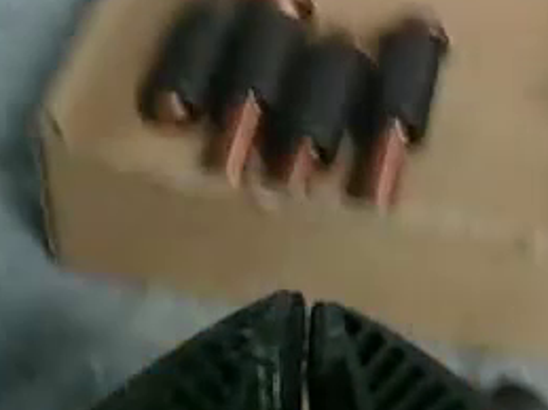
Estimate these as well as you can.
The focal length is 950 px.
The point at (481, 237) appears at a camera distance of 0.186m.
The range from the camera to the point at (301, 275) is 0.211m.
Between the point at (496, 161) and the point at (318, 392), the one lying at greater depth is the point at (496, 161).
